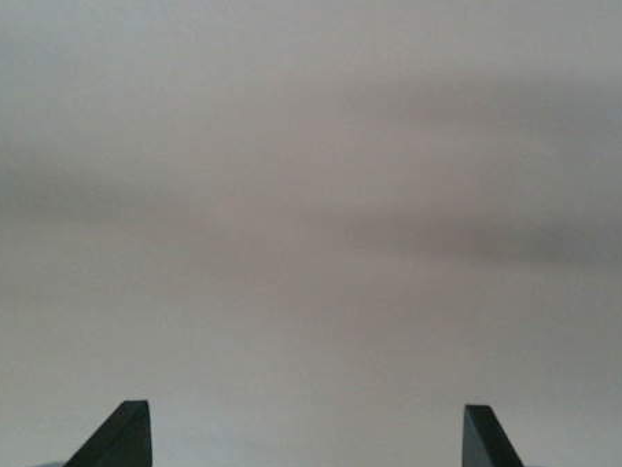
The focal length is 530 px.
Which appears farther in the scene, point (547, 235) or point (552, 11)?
point (547, 235)

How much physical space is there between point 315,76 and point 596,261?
0.858ft

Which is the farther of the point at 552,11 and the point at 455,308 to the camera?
the point at 455,308

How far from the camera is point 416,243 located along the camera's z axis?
0.416 m

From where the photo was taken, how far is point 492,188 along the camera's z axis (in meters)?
0.391

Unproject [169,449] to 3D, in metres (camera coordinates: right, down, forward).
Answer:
(-0.138, 0.212, 0.535)

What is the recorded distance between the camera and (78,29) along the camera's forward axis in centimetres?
37.5

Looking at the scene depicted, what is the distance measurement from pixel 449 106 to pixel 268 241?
173 mm

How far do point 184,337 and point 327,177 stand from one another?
196mm

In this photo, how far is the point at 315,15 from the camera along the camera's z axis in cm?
35.4

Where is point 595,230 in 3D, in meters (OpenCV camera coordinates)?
(0.220, -0.003, 0.395)

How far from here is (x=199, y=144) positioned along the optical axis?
15.79 inches

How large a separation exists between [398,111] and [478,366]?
0.234m

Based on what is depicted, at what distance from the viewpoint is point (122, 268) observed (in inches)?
17.85

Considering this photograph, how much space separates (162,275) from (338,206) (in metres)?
0.160

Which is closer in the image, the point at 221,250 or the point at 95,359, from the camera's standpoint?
the point at 221,250

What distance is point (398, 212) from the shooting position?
406mm

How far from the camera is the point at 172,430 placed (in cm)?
52.4

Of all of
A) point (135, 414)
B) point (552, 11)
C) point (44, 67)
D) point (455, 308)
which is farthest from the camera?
point (455, 308)

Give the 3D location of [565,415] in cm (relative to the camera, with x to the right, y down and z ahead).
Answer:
(23.1, 16.6, 47.0)

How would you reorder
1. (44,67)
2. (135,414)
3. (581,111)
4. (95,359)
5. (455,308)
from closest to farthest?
1. (135,414)
2. (581,111)
3. (44,67)
4. (455,308)
5. (95,359)

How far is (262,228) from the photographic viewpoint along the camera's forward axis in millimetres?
425

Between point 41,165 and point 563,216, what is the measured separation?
404mm
